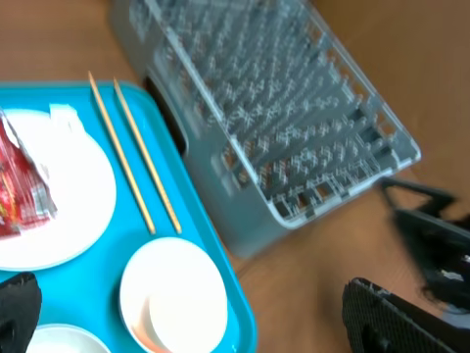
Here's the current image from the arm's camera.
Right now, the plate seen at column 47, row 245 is 0.28 metres from the gripper tips.
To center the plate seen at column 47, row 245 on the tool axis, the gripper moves 0.15 metres left and 0.14 metres down.
